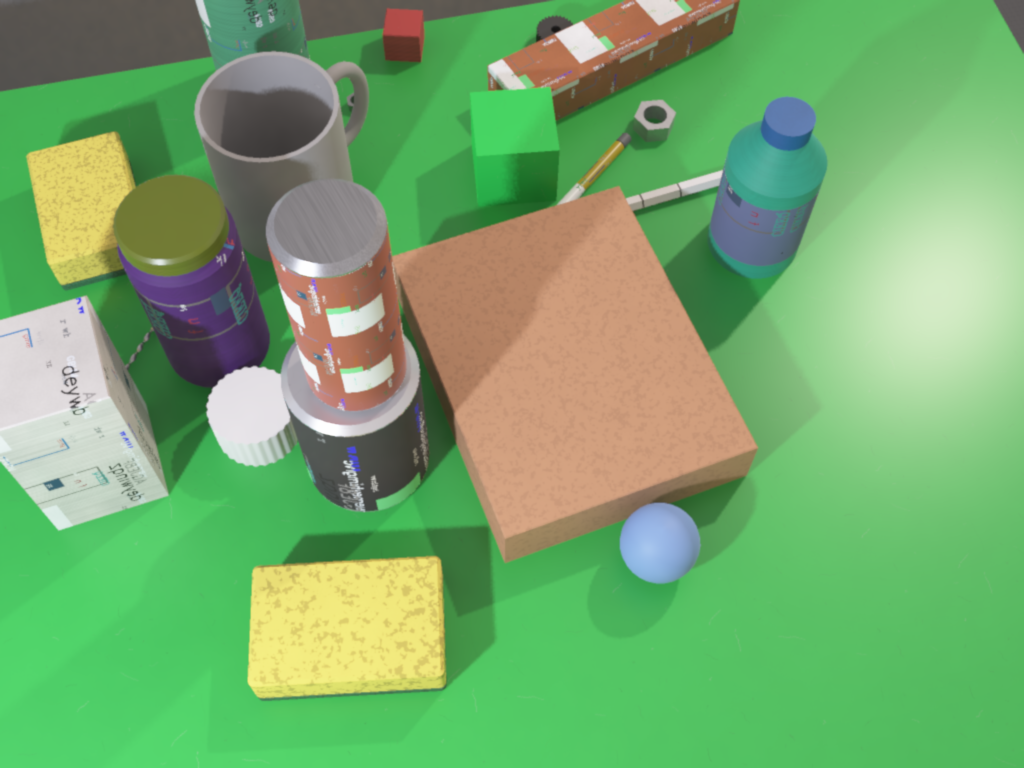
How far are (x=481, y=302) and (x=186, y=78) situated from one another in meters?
0.310

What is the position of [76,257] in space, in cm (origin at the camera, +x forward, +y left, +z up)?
(78.6, 27.7, 8.0)

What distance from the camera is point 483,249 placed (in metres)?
0.780

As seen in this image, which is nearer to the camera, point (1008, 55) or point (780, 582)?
point (780, 582)

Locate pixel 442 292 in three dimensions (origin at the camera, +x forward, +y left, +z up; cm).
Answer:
(76.5, 4.3, 5.7)

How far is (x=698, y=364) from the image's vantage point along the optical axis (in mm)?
741

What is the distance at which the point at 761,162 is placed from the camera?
2.419ft

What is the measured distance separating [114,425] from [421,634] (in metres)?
0.198

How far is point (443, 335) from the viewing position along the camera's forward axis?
0.750 m

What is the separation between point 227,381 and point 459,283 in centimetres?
15.3

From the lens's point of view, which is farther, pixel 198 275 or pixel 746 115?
pixel 746 115

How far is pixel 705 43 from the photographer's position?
91.2 cm

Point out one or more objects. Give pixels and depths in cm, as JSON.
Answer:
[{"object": "sponge", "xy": [347, 629], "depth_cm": 66.9}, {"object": "cap", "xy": [251, 417], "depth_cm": 73.3}]

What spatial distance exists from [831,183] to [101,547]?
1.756ft

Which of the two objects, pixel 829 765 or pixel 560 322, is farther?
pixel 560 322

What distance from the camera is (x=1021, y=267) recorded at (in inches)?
32.46

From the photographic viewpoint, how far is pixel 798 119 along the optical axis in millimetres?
722

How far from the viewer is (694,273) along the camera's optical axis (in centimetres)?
82.1
